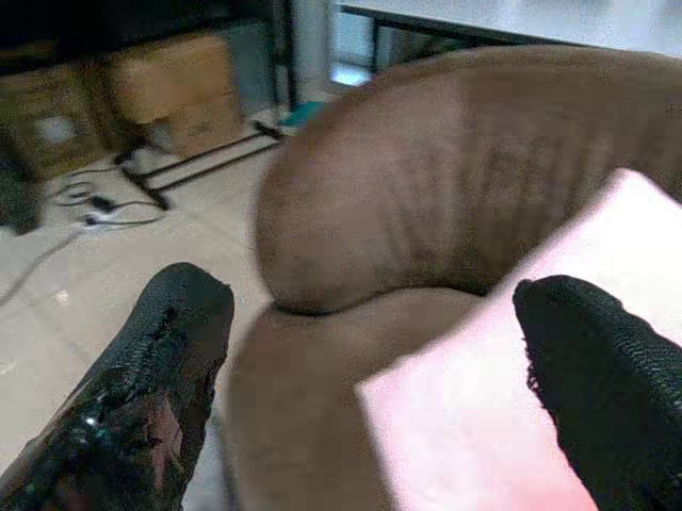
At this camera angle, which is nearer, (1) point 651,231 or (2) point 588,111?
(1) point 651,231

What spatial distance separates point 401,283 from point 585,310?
0.63 meters

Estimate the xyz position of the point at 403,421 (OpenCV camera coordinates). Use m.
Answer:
(0.057, 0.158, 0.407)

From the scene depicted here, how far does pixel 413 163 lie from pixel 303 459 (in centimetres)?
42.1

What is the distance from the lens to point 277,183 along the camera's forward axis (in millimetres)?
608

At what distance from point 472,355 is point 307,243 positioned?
11.27 inches

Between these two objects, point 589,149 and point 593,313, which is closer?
point 593,313

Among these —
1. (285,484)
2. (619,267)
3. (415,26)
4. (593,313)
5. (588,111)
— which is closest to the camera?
(593,313)

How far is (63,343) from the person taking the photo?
1.14 m

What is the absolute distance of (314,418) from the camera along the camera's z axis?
0.53 metres

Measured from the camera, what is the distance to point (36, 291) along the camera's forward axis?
1.28 m

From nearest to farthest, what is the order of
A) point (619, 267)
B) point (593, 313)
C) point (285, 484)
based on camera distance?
point (593, 313)
point (619, 267)
point (285, 484)

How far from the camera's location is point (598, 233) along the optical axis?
405mm

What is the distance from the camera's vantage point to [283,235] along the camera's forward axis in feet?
1.96

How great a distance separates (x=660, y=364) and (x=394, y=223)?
59.8 cm

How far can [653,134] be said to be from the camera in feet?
1.86

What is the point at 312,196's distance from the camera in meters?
0.60

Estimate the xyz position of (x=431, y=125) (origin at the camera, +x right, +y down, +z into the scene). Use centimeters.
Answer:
(13.0, -18.5, 63.5)

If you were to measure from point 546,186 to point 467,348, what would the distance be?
331mm

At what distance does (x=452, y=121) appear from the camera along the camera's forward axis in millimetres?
636

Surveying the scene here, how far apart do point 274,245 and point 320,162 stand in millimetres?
132

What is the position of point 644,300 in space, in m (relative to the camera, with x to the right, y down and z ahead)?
(0.228, 0.037, 0.328)

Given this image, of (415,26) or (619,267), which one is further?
(415,26)
